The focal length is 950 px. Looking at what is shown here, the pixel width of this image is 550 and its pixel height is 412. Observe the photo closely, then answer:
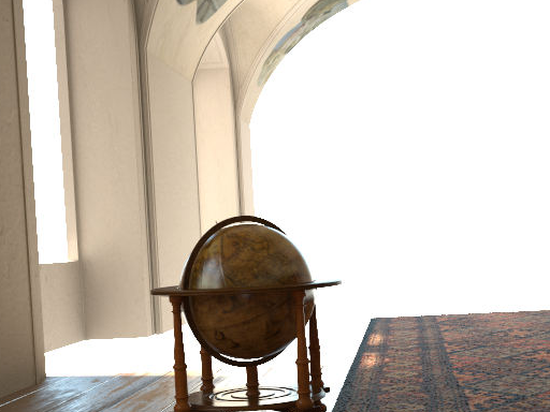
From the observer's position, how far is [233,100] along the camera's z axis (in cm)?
2191

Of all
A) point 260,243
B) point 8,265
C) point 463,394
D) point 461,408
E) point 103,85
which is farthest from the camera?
point 103,85

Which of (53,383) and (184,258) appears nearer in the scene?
(53,383)

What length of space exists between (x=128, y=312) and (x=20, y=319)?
182 inches

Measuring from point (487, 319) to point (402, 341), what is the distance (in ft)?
8.90

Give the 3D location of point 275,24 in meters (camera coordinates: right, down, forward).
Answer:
(0.03, -3.96, 21.18)

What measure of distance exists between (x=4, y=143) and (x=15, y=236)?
87 cm

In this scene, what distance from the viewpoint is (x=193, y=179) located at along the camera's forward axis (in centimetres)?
1694

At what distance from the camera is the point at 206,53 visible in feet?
70.2

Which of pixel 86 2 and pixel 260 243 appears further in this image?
pixel 86 2

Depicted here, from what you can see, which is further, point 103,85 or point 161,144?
point 161,144

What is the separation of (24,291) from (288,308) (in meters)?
4.05

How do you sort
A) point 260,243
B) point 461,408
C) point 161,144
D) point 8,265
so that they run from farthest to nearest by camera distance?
point 161,144
point 8,265
point 461,408
point 260,243

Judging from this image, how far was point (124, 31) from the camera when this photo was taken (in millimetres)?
13837

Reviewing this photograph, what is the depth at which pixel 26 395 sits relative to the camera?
862cm

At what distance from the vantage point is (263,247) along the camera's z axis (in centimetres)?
608

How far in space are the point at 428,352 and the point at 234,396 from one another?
156 inches

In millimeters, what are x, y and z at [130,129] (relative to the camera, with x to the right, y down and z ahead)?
(-2037, -1077, 13778)

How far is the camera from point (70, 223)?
45.2ft

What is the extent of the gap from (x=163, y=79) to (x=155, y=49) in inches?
25.2

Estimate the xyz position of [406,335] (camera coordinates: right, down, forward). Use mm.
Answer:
(1625, 1598, 11614)

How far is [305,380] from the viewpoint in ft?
19.4

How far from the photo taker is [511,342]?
10.2 m
